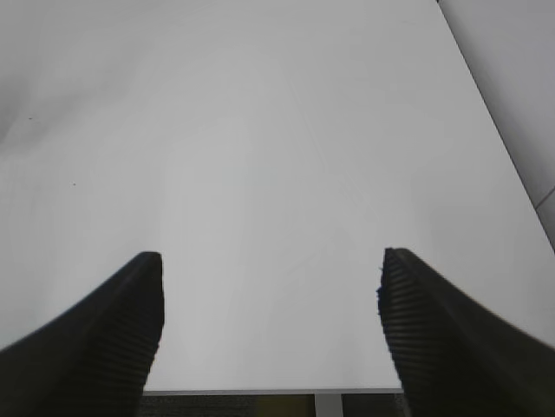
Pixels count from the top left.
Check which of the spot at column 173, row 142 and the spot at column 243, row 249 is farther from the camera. the spot at column 173, row 142
